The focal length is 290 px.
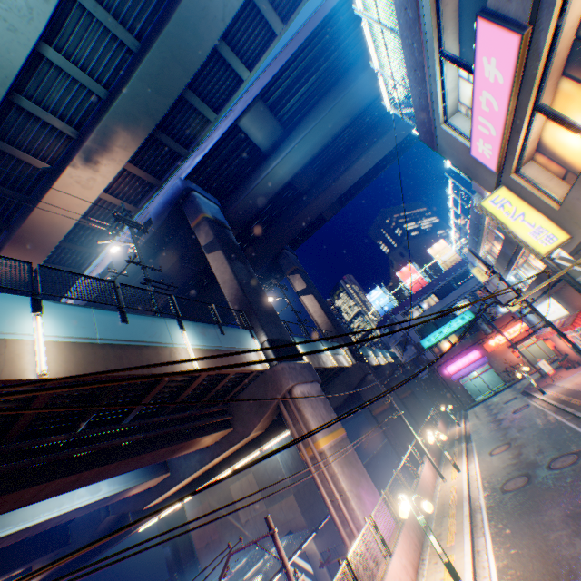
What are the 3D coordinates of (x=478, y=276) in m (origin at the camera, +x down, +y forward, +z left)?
(-1.40, 28.88, -18.72)

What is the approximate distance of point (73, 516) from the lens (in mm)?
14031

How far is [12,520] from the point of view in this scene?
11375mm

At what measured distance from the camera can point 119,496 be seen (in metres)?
15.6

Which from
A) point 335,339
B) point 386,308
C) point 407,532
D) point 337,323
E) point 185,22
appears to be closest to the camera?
point 407,532

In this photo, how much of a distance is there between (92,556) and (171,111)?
31.4 meters

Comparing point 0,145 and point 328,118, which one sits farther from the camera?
point 328,118

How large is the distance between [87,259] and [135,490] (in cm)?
1717

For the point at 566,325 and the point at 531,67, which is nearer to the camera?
the point at 531,67

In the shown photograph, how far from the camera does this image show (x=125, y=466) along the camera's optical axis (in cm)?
1155

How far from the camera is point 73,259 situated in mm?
22656

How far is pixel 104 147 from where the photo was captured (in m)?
16.2

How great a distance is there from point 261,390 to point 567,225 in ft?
45.0

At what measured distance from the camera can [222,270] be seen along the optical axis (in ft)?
63.5

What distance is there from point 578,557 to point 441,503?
788 cm

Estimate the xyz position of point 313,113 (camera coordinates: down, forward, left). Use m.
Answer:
(-14.10, 23.20, -1.85)

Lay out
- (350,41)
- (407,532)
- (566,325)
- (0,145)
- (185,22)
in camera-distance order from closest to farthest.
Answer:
(407,532), (185,22), (0,145), (566,325), (350,41)

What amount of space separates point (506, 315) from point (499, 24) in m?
40.8

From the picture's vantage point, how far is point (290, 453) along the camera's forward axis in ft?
87.5

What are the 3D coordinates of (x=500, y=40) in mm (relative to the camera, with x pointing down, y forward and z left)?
(-4833, 5613, -4061)

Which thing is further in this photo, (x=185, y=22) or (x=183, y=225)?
(x=183, y=225)

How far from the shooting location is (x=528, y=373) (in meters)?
33.9

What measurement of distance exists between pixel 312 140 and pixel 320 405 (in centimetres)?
2029
